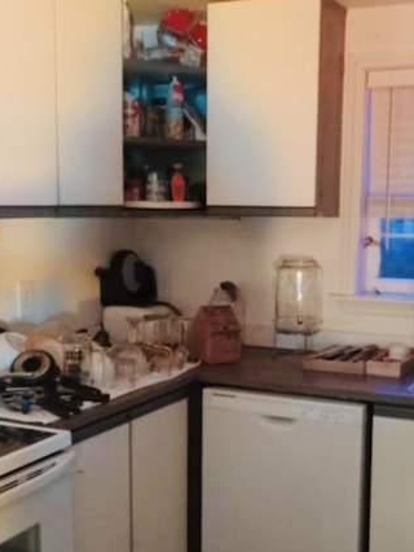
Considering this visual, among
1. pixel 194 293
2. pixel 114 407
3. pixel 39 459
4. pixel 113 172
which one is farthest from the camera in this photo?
pixel 194 293

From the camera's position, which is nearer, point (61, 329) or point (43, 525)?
point (43, 525)

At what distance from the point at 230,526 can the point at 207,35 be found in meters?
1.77

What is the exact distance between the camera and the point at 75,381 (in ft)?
8.30

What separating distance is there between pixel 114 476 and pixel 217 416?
512mm

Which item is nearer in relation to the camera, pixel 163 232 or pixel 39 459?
pixel 39 459

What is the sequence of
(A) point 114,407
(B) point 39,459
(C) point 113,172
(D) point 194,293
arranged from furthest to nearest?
(D) point 194,293
(C) point 113,172
(A) point 114,407
(B) point 39,459

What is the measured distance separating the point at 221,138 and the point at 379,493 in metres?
1.37

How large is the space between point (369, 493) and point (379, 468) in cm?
10

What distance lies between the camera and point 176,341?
3.08m

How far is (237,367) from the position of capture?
9.64 feet

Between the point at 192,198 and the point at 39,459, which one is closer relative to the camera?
the point at 39,459

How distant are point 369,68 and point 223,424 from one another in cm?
143

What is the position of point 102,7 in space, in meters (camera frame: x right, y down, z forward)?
(-0.35, -0.89, 2.81)

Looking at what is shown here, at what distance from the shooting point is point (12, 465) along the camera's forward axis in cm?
191

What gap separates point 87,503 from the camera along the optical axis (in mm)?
2293

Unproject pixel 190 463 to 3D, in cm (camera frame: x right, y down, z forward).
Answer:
(-6, 66, 284)

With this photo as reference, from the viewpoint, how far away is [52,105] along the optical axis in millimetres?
2614

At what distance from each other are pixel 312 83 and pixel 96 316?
1.25 m

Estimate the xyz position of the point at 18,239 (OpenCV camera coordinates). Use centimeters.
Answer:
(-66, -13, 291)

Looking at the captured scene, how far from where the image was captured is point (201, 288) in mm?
3435

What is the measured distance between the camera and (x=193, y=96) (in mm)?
3213

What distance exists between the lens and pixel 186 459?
283 cm
